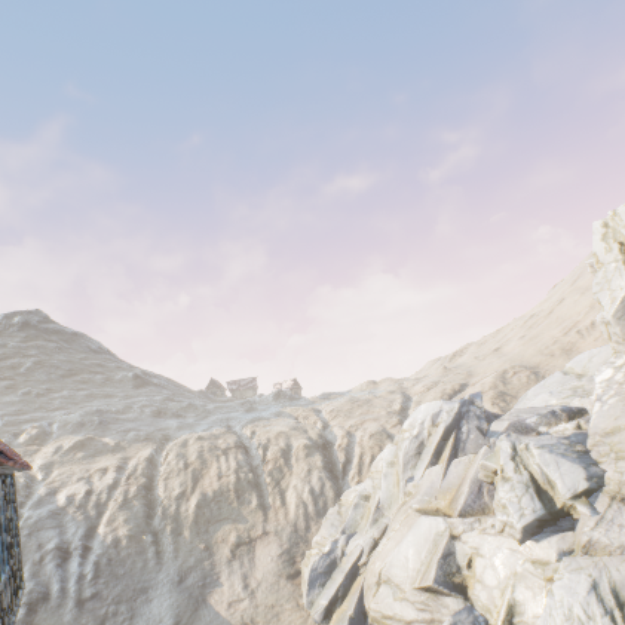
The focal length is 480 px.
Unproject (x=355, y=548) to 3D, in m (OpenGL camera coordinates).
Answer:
(2.62, -14.84, -28.32)

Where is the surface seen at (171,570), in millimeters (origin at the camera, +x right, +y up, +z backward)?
(-9486, -17493, -29305)

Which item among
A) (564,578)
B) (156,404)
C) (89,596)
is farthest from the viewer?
(156,404)

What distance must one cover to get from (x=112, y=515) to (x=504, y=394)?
117 feet

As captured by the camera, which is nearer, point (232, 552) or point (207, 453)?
point (232, 552)

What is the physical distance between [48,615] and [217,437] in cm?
2529

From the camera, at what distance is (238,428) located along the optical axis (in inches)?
2207

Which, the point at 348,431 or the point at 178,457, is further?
the point at 348,431

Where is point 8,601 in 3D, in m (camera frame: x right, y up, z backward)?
(-5.43, -5.19, -7.45)

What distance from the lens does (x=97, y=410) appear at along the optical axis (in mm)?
61254

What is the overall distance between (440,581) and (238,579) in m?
13.2

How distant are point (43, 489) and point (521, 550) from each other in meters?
38.0

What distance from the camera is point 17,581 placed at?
928cm

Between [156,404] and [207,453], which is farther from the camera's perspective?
[156,404]

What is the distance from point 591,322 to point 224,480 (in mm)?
41588

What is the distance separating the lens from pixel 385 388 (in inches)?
2666

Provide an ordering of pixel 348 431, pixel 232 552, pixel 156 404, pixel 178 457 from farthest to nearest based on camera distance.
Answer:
pixel 156 404 → pixel 348 431 → pixel 178 457 → pixel 232 552

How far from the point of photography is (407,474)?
1207 inches

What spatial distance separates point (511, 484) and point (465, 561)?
14.4 feet

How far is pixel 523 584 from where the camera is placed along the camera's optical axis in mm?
20298

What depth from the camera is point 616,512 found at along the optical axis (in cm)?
2007

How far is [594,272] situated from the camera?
33.1m

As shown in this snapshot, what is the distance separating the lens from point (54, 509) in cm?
3500
